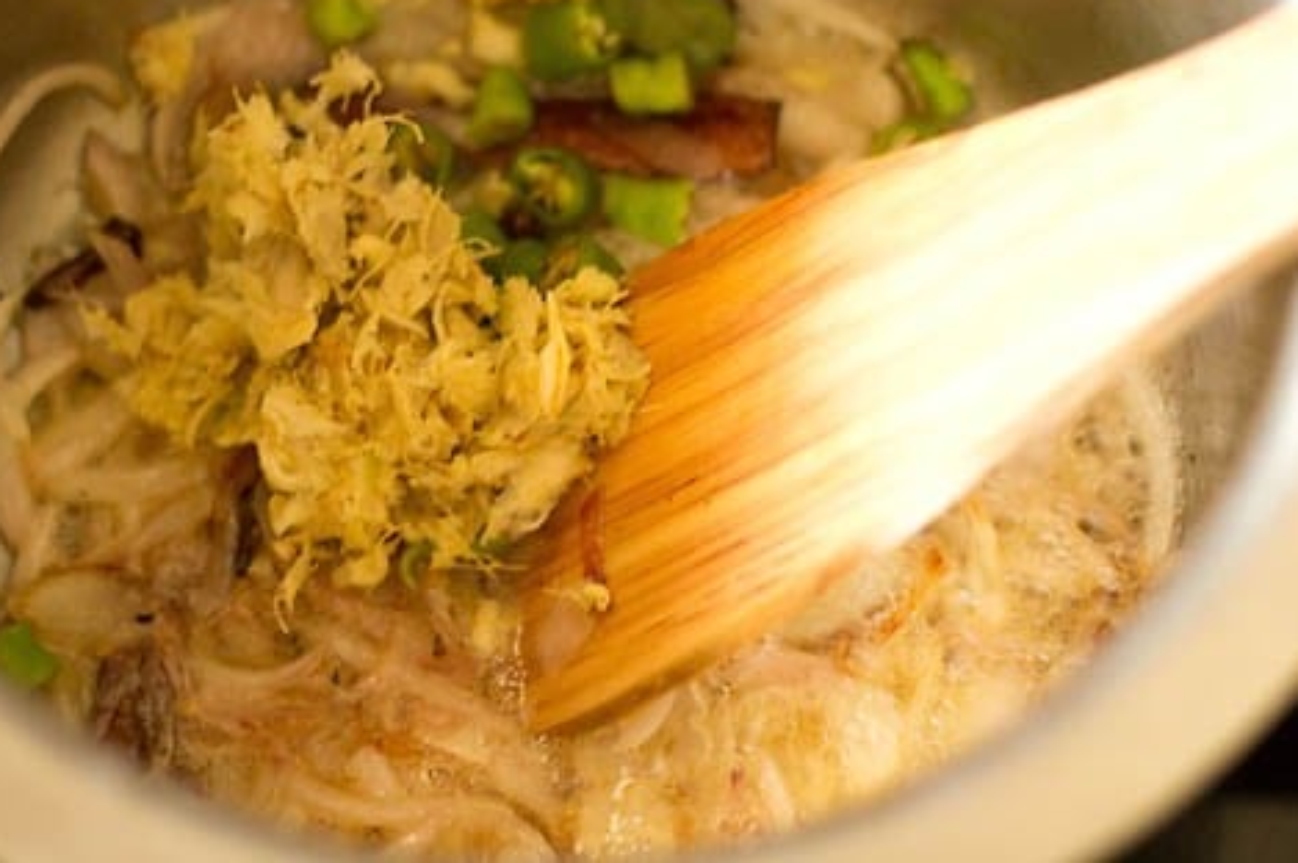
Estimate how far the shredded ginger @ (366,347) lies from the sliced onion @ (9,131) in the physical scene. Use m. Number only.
0.053

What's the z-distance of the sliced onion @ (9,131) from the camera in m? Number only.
0.334

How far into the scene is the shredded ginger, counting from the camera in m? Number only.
0.316

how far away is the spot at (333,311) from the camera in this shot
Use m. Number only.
0.321

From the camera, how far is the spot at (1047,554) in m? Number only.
0.325

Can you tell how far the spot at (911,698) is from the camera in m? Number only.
0.318

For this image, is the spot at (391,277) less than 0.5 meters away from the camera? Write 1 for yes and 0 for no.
1

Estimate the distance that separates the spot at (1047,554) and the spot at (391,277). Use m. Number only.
0.081

